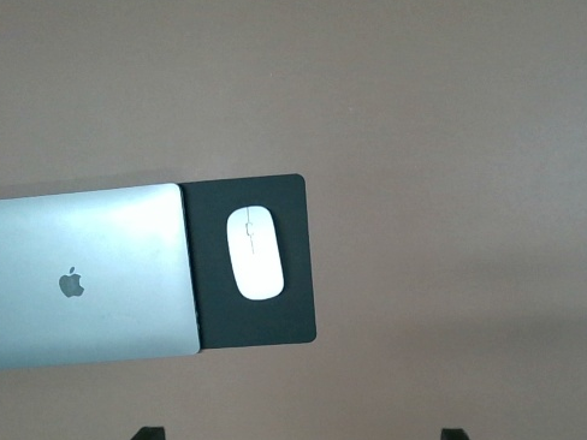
Prompt: Which has fewer pixel columns between it and the image's right edge: the white mouse or the shut silver laptop? Format: JSON
Response: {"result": "the white mouse"}

Prompt: Would a gripper nudging the shut silver laptop straight to the image's closest side edge push it right or left? Format: JSON
Response: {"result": "left"}

